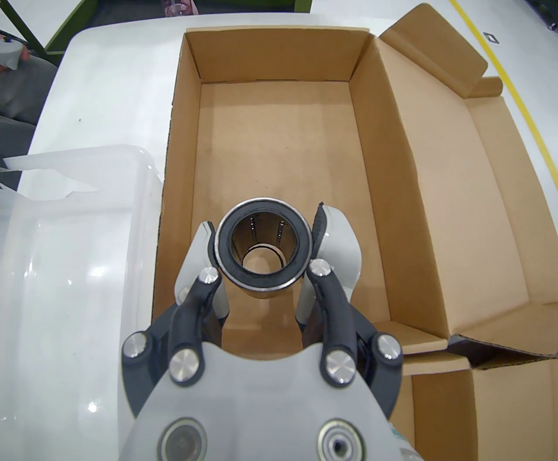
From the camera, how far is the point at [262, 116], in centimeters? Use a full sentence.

The z-distance from the camera to the point at [262, 116] is 26.4 cm.

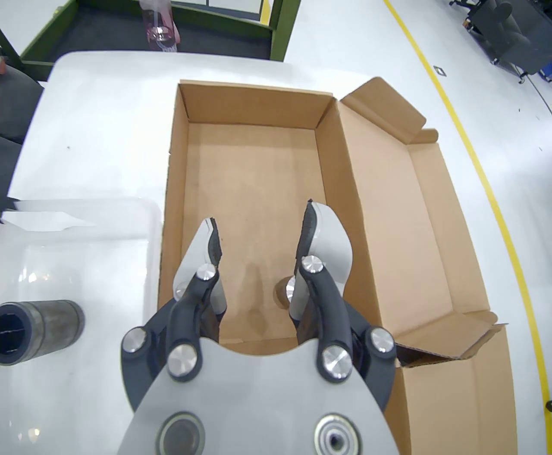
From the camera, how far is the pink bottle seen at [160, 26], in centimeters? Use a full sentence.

The z-distance from the camera to the pink bottle seen at [160, 26] is 51.7 cm.

